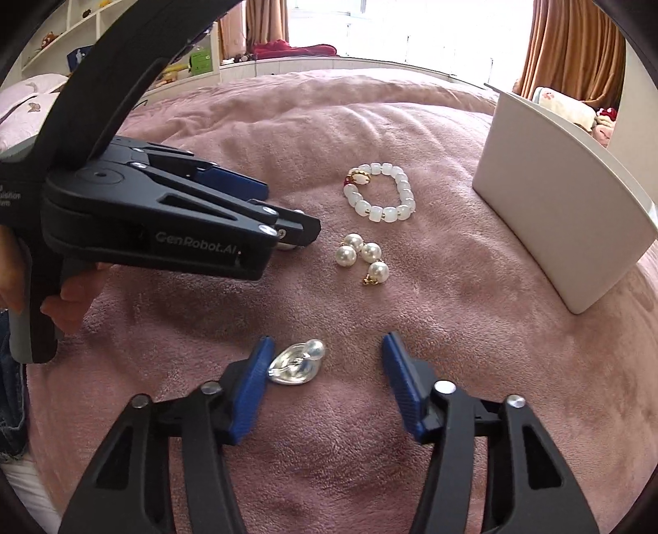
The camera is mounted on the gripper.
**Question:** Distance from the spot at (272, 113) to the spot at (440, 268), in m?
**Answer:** ~0.279m

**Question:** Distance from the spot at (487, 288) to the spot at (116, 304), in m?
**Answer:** ~0.232m

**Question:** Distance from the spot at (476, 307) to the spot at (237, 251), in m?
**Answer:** ~0.125m

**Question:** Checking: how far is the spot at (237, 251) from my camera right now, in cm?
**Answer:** ~8.0cm

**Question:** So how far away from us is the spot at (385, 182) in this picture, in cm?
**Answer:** ~18.7cm

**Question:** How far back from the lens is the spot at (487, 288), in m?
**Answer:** ~0.132m

